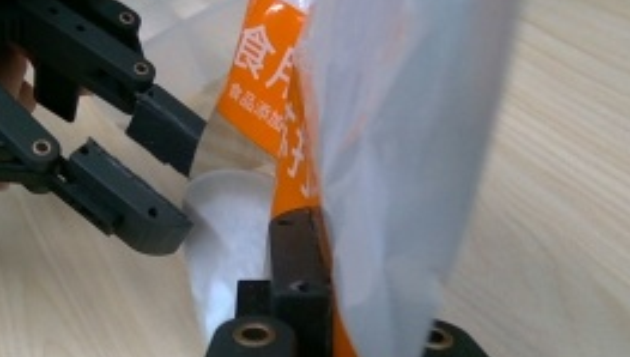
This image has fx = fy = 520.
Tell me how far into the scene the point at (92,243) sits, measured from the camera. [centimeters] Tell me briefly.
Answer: The point at (92,243) sits 25.0cm from the camera.
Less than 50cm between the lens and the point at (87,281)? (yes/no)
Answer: yes
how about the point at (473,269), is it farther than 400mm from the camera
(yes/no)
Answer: no
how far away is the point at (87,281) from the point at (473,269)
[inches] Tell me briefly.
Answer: The vector from the point at (473,269) to the point at (87,281) has a length of 6.8in.
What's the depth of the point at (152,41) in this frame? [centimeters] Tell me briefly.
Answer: The range from the camera to the point at (152,41) is 26.5cm.
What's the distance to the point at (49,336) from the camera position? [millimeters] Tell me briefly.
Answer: The camera sees the point at (49,336) at a depth of 217mm.
